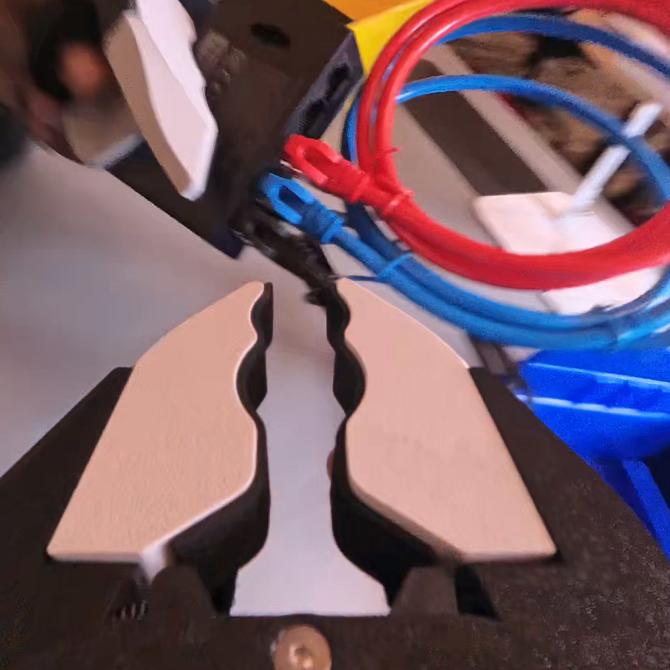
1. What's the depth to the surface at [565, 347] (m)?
0.15
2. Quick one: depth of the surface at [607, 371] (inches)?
10
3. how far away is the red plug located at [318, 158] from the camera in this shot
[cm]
15
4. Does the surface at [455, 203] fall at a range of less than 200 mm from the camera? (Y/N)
N
